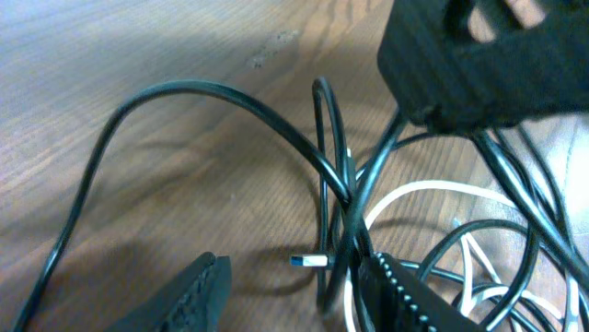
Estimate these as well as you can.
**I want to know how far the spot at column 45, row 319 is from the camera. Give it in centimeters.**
14 cm

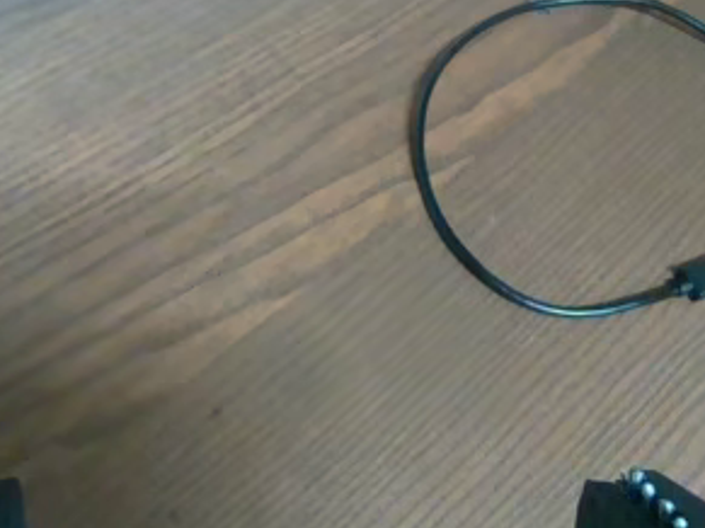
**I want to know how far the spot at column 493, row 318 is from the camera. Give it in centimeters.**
32 cm

